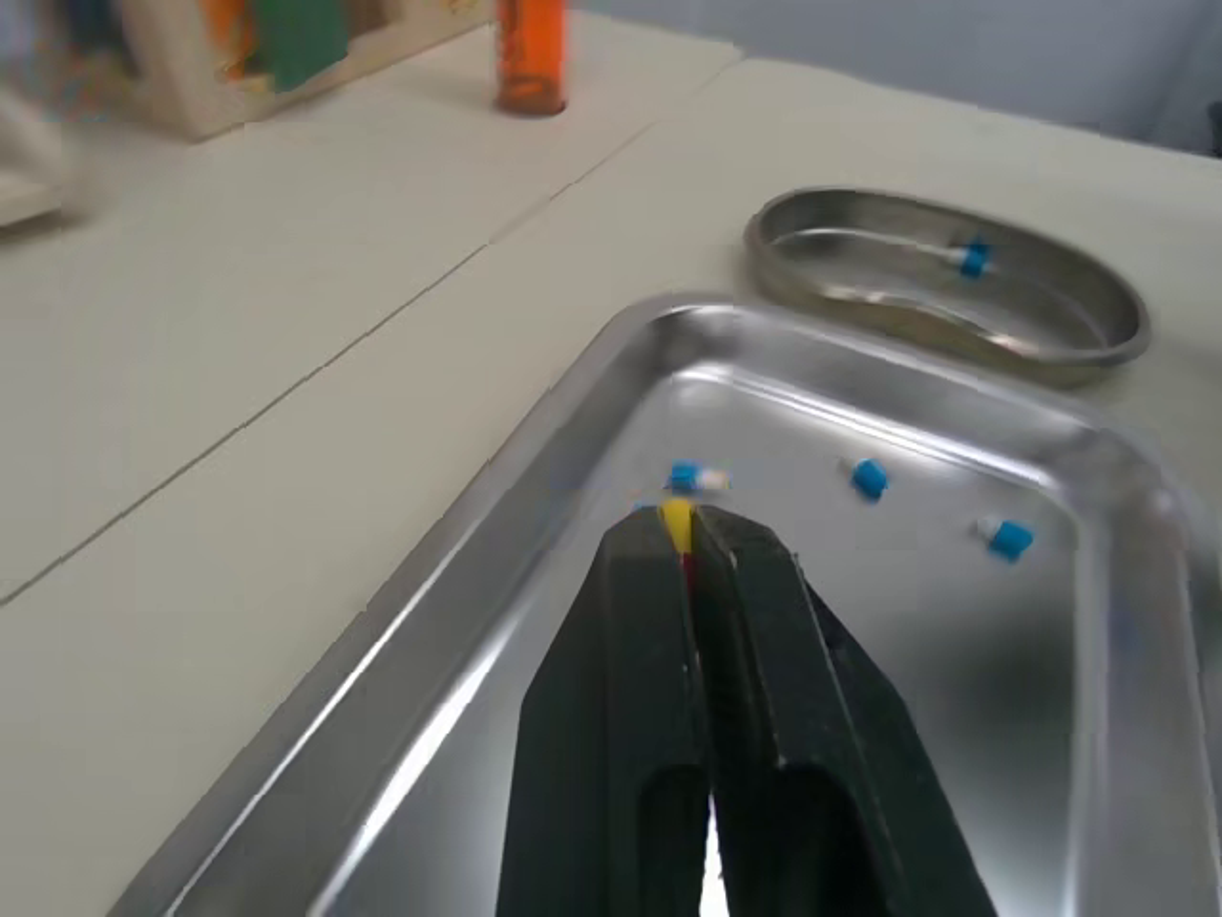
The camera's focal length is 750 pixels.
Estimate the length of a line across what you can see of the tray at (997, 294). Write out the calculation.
Real size: about 17.4 cm
Endpoints: (753, 220), (1148, 340)
Apparent size = sqrt((1148 - 753)^2 + (340 - 220)^2) = 413 px
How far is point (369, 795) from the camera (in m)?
0.177
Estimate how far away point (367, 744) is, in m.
0.177
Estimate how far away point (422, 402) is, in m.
0.281
